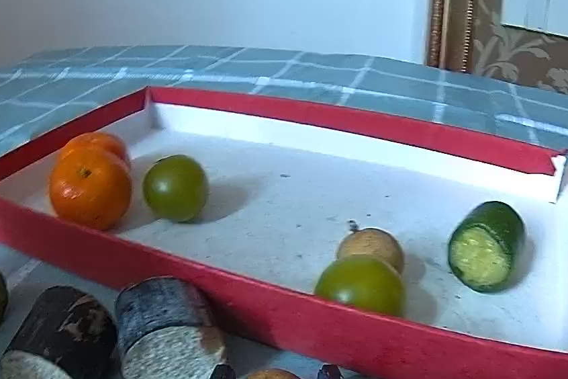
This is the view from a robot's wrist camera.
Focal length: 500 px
Pulling the small tan fruit near x=371, y=248 to centre it in the picture: is the trailing edge its right or left side?
(1) left
(2) right
2
Should I tell a person facing the camera to turn to their left from the small tan fruit near x=371, y=248 to find the green round fruit near x=176, y=187?
(1) no
(2) yes
1
Would the green round fruit near x=176, y=187 survive a crop that discards the right half of the image?
(1) no
(2) yes
2
Suppose the photo is turned upside down. Does the small tan fruit near x=371, y=248 end up nearer the bottom than the green round fruit near x=176, y=187?
(1) no
(2) yes
1
